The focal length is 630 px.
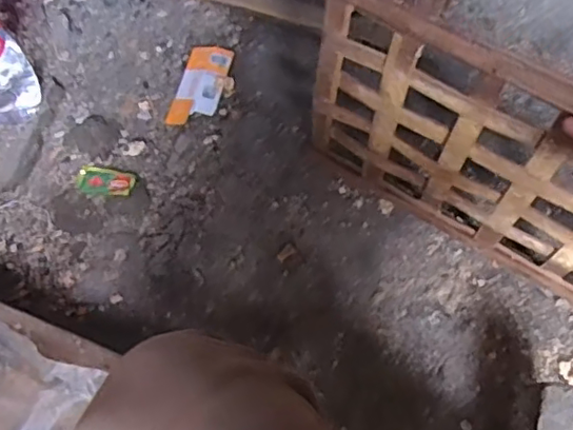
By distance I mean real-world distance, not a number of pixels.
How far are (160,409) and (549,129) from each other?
0.433 m

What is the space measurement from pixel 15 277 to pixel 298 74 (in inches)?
18.33

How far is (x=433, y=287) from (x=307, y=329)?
0.168 metres

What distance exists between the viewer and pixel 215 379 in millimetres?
278

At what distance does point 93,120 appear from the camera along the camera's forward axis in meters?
0.880

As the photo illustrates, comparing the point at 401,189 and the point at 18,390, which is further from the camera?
the point at 401,189

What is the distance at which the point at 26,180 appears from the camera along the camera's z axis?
0.842 meters

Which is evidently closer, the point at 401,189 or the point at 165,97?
the point at 401,189

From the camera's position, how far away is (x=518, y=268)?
0.775 m

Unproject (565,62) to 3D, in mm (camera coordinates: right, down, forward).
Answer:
(401, -219, 914)

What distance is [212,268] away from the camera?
2.574 ft

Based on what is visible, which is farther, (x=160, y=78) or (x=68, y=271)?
(x=160, y=78)

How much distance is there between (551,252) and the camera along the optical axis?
70.4 cm

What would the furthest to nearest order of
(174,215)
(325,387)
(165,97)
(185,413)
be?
(165,97)
(174,215)
(325,387)
(185,413)

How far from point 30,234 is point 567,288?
0.670 m

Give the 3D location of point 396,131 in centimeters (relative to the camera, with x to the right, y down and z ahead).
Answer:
(12.0, -9.1, 68.9)

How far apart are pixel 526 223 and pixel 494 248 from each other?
0.085m

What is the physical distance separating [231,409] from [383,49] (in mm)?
422

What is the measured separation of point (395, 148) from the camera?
715 millimetres

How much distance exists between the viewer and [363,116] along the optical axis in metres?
0.705

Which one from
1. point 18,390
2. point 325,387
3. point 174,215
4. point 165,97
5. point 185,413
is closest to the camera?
point 185,413

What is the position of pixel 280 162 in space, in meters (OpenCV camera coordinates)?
(-0.008, -0.070, 0.849)

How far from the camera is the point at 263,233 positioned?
807mm
